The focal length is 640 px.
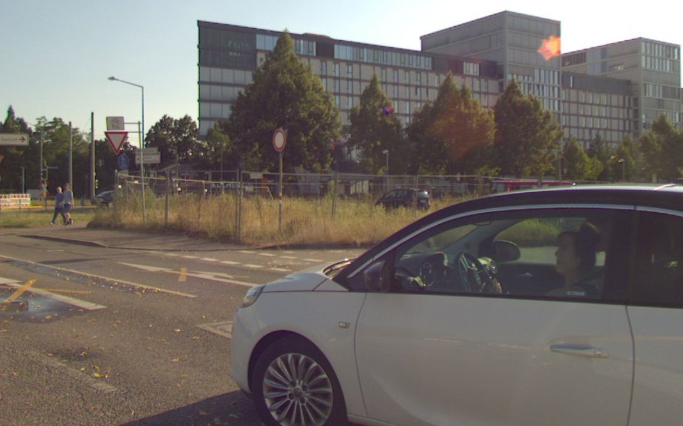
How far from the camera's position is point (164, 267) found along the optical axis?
1300 centimetres

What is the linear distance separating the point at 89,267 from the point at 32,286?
9.38ft

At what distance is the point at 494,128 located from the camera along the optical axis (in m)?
64.5

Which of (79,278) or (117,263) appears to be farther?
(117,263)

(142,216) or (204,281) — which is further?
(142,216)

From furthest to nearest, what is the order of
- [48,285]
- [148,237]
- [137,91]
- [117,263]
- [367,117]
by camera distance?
[367,117], [137,91], [148,237], [117,263], [48,285]

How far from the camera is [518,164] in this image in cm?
7131

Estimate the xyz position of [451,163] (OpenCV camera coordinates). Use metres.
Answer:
(10.67, -4.86, 64.53)

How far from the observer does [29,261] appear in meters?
13.6

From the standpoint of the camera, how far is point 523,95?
72.8m

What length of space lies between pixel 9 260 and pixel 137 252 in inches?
125

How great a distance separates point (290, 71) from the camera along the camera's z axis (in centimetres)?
5292

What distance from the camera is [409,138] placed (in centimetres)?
6651

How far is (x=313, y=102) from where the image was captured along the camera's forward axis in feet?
169

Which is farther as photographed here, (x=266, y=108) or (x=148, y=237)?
(x=266, y=108)

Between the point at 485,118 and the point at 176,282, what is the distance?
57955 millimetres

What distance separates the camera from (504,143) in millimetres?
69948

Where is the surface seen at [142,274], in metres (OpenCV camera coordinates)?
(-3.70, 1.13, 11.65)

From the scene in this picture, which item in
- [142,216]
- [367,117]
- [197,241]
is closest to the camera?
[197,241]

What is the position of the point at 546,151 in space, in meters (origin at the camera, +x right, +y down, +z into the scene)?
(22.29, -6.70, 73.21)

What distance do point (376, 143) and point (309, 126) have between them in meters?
13.8

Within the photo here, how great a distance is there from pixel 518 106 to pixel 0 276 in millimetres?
65863

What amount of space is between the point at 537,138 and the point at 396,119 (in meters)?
19.0
